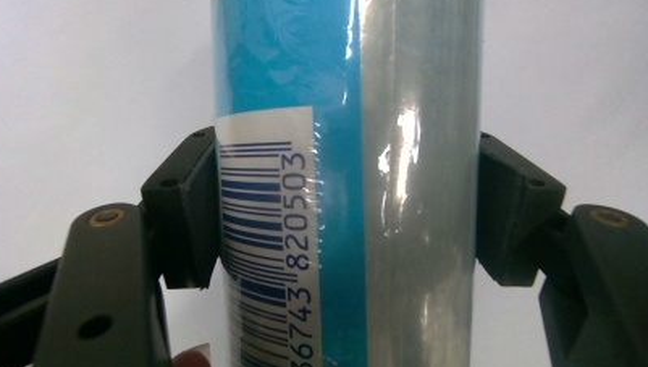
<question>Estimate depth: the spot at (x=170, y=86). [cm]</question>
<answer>18.9</answer>
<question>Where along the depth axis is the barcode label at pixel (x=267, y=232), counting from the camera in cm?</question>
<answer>7.4</answer>
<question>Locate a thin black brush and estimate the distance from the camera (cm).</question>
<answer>can't see any thin black brush</answer>
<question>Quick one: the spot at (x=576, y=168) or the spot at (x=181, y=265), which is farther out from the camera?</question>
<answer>spot at (x=576, y=168)</answer>
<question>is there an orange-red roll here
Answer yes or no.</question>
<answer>no</answer>
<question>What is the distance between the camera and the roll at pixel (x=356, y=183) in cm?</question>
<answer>6.9</answer>
